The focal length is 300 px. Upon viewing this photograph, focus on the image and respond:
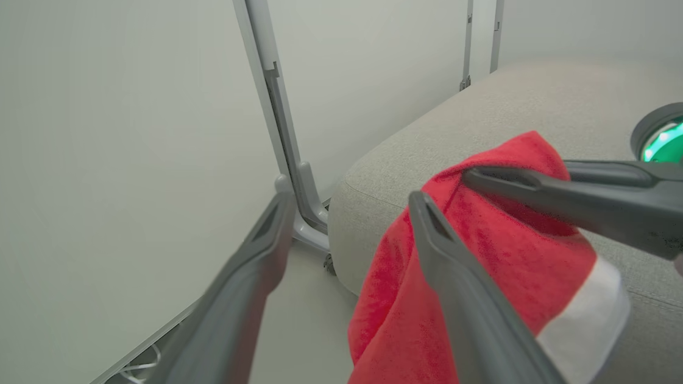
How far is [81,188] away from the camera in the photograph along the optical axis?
0.471 m

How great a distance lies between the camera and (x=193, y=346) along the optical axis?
0.189ft

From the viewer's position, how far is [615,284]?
9.7cm

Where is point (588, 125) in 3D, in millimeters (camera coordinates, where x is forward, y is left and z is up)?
(462, -414, 111)

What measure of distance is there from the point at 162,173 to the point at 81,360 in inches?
13.96

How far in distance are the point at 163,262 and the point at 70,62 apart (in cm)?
36.8

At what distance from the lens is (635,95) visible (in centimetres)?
54.2

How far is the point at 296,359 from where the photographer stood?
611 mm

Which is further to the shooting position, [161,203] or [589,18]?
[589,18]

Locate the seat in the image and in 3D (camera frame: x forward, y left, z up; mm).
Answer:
[518, 103], at (582, -367, 182)

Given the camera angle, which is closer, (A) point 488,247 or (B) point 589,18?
(A) point 488,247

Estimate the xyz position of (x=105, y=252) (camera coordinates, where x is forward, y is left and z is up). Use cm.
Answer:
(52.0, 39.7, -10.3)

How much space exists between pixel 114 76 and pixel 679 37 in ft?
5.030

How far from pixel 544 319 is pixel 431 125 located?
0.525 m

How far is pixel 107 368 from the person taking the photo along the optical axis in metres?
0.571

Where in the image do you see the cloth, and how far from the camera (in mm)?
(495,255), 118 mm

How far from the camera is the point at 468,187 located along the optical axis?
13.3 centimetres

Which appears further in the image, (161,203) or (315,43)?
(315,43)

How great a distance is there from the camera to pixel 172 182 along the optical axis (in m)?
0.571
